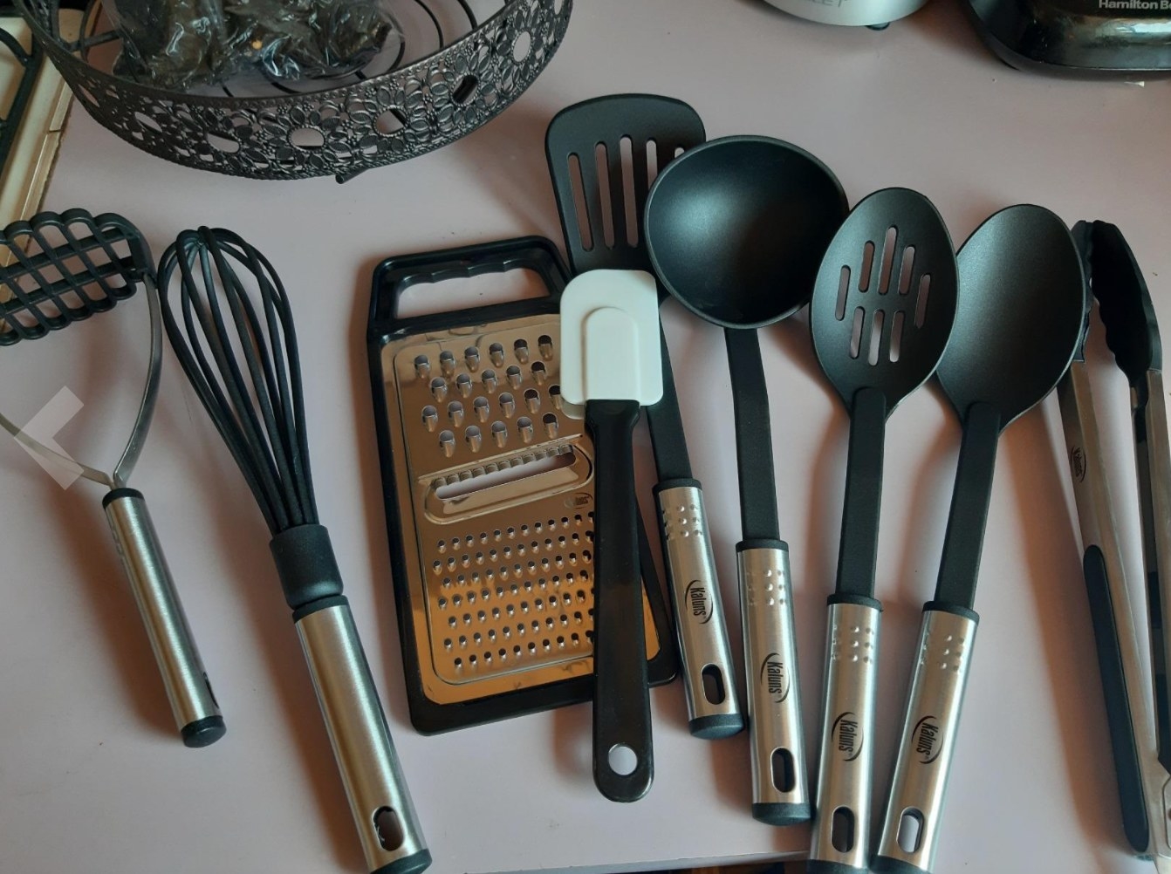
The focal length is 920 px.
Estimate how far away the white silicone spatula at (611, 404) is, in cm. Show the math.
Opposite edges: (611, 269), (611, 800)
Physical size ≈ 27.6 cm
Size in the image = 800 - 269 = 531 px
Distance from the camera = focal length · physical size / size in the image = 920 · 27.6 / 531 = 47.8 cm
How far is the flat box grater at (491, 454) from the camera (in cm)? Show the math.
Opposite edges: (463, 245), (516, 717)
Physical size ≈ 25.1 cm
Size in the image = √((516 - 463)² + (717 - 245)²) = 475 px
Distance from the camera = focal length · physical size / size in the image = 920 · 25.1 / 475 = 48.6 cm
